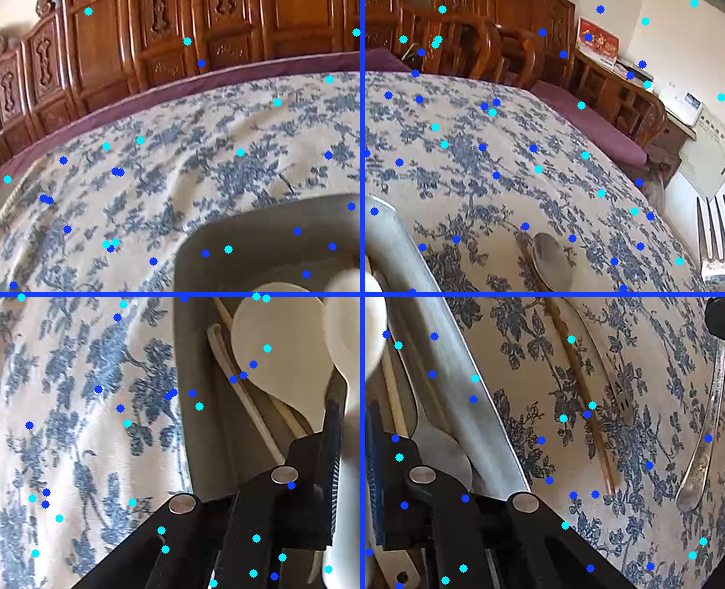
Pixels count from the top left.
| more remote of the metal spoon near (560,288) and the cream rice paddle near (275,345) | the metal spoon |
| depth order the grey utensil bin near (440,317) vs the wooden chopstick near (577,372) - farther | the wooden chopstick |
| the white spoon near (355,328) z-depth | 14.8 cm |
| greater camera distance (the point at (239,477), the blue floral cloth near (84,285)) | the blue floral cloth near (84,285) |
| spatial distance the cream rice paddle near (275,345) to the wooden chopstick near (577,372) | 19.6 cm |
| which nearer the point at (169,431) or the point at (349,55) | the point at (169,431) |
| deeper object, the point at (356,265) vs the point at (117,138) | the point at (117,138) |
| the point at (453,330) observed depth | 14.3 cm |
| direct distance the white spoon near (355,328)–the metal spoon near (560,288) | 18.2 cm |
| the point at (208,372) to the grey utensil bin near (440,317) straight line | 12.1 cm |
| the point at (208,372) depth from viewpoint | 15.8 cm |
